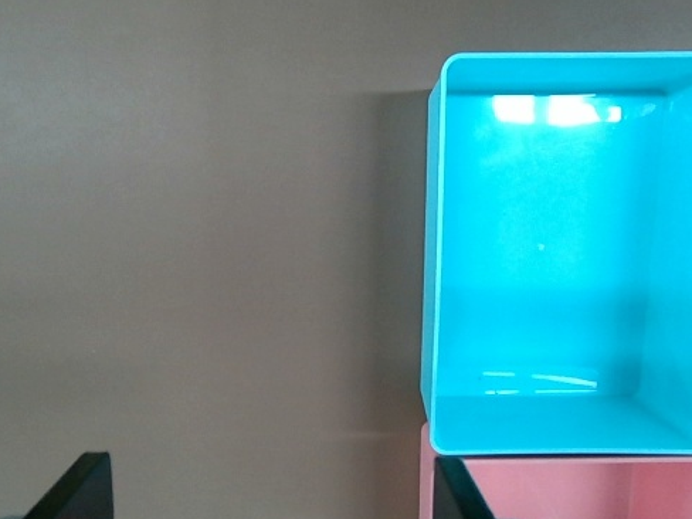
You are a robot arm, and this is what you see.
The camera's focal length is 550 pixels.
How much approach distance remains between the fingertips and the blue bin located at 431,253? 30.7 centimetres more.
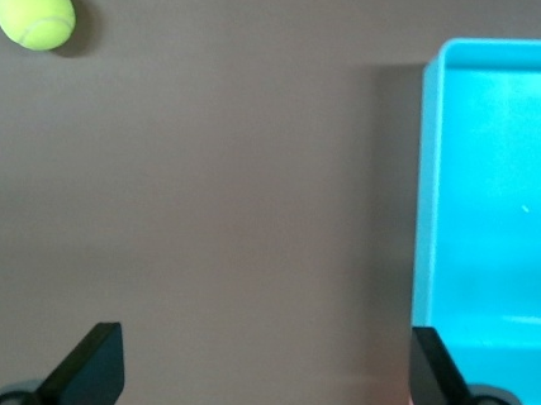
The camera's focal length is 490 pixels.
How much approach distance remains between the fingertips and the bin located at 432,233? 24.4 centimetres more.
